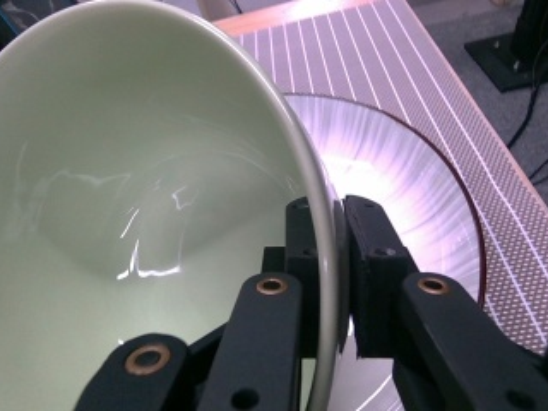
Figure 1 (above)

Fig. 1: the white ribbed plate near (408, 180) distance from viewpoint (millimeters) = 164
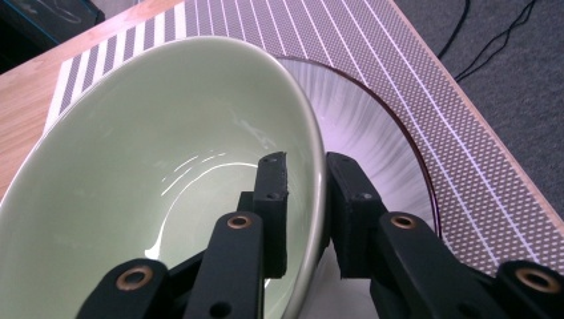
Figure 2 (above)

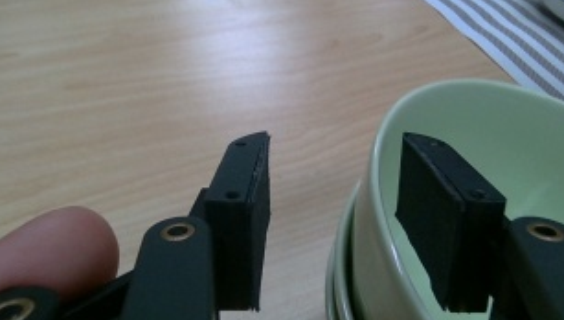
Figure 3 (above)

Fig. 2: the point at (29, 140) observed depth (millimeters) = 260
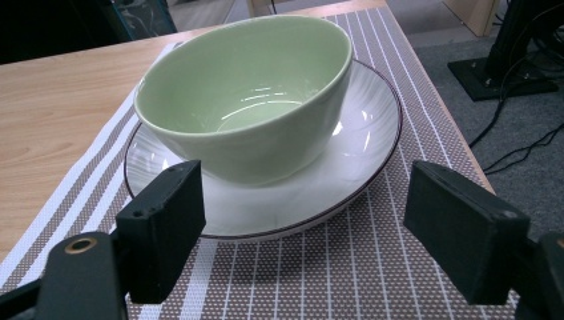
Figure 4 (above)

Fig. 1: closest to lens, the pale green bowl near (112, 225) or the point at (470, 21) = pale green bowl near (112, 225)
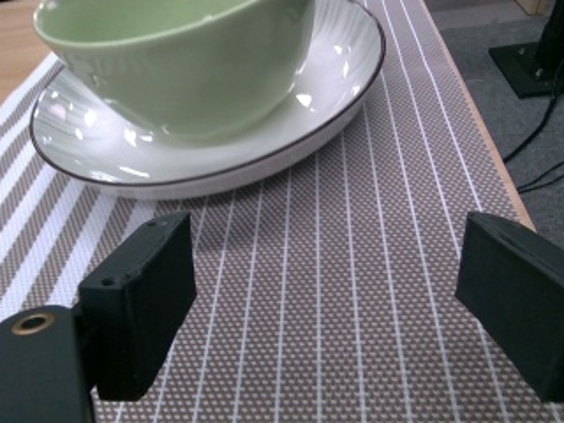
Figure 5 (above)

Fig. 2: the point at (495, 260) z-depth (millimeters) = 112
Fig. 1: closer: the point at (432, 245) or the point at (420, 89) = point at (432, 245)
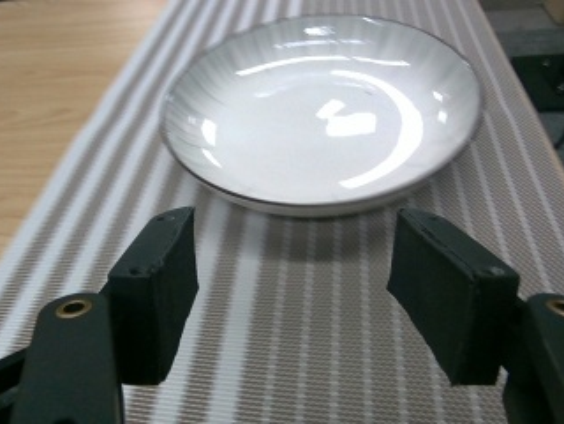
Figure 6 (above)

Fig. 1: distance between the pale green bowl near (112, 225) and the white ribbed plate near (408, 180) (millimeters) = 137
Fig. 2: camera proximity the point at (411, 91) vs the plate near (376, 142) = plate near (376, 142)
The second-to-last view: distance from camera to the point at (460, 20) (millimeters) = 1543
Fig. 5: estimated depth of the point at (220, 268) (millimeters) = 153
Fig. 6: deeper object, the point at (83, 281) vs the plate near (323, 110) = plate near (323, 110)
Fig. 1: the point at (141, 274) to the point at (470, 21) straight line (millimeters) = 1674
